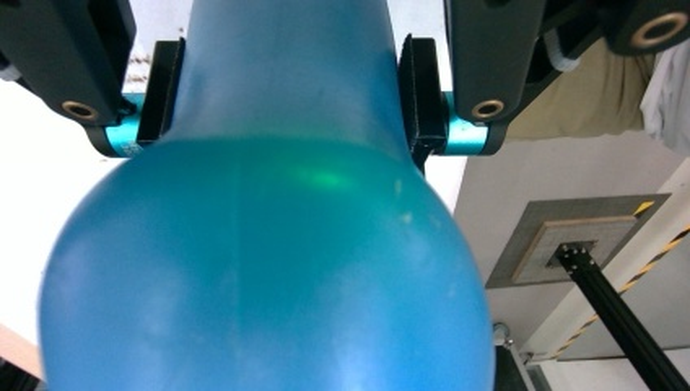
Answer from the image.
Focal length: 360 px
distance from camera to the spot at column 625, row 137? approximately 1185 millimetres
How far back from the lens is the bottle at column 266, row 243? approximately 43 millimetres
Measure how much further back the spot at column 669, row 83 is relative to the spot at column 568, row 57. approximately 299 millimetres
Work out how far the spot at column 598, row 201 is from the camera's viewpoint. approximately 1406 millimetres
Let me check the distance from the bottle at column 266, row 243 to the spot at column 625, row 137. approximately 1503 millimetres
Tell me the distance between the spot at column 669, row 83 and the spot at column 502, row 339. approximately 1985 millimetres
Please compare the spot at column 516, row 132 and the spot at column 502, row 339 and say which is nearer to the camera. the spot at column 516, row 132
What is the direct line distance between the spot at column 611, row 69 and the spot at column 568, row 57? approximately 409 millimetres
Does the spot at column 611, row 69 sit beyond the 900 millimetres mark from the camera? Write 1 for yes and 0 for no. 0
